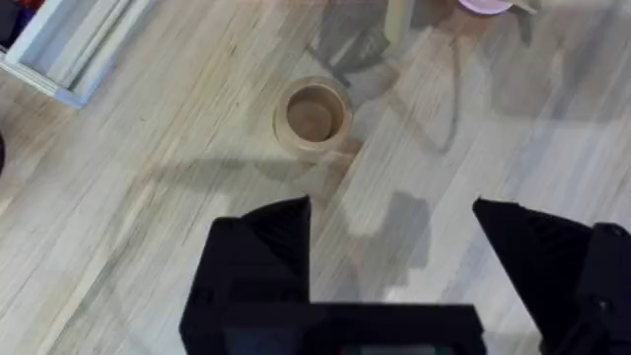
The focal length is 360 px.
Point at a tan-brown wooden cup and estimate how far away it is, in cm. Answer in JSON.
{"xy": [314, 109], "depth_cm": 32.1}
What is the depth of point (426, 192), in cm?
34.1
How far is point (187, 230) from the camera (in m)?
0.315
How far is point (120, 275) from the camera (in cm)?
30.7
